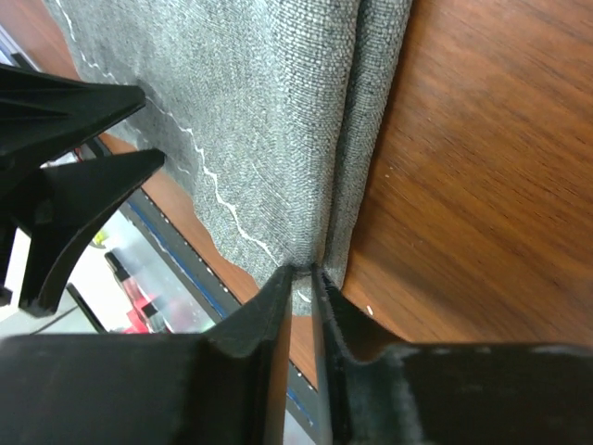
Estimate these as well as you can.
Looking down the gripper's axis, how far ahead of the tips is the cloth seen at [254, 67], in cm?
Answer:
4.0
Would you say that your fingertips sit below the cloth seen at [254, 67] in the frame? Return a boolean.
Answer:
true
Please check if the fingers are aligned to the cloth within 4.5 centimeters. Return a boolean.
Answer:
false
